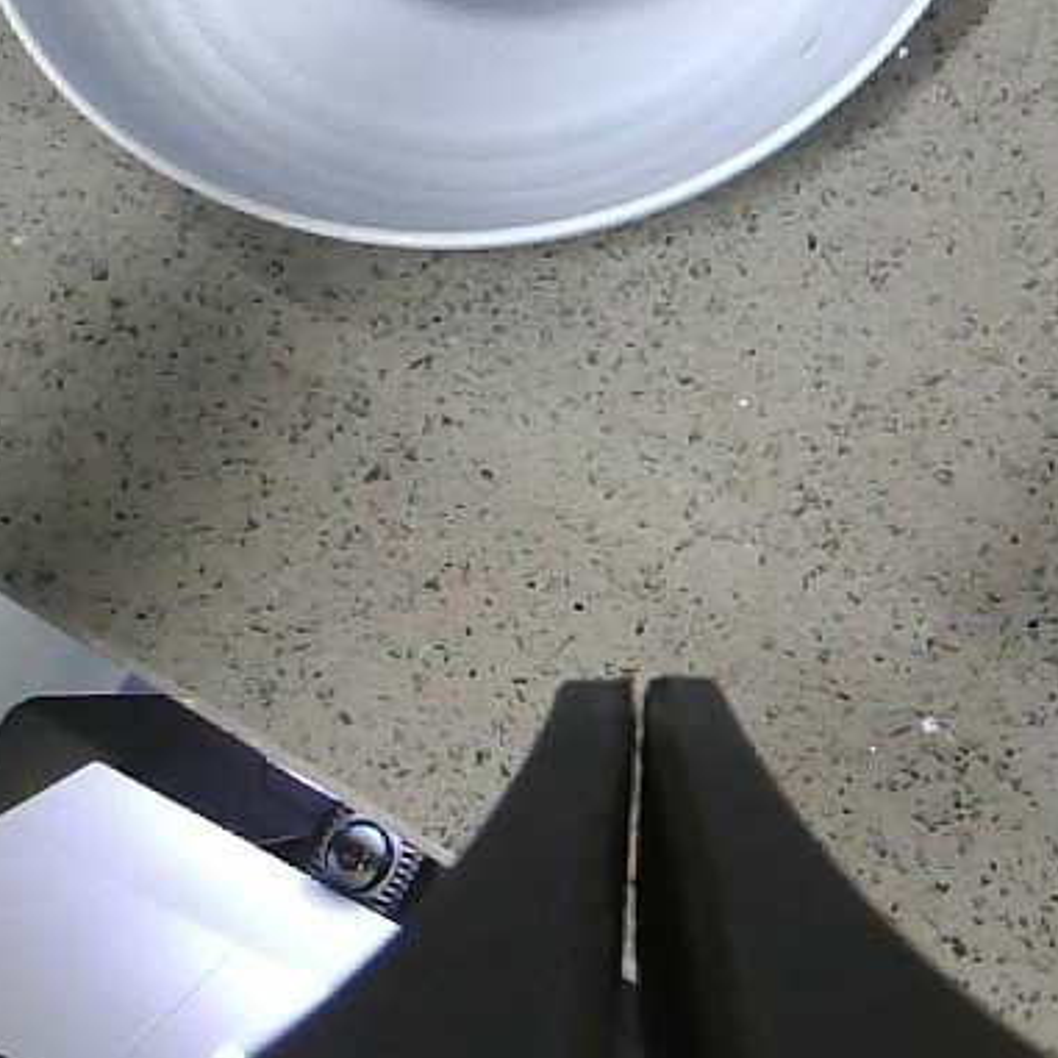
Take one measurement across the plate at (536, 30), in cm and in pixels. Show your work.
Actual span ≈ 17.4 cm
Edges: (18, 30), (906, 30)
Span in pixels = 906 - 18 = 888 px
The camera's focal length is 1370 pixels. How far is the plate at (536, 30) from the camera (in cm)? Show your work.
Distance from the camera = focal length × actual span / span in pixels = 1370 × 17.4 / 888 = 26.8 cm
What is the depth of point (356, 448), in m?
0.276
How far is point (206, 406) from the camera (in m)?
0.281
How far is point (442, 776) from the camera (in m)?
0.257
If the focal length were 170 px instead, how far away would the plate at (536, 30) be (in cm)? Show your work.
Distance from the camera = focal length × actual span / span in pixels = 170 × 17.4 / 888 = 3.3 cm
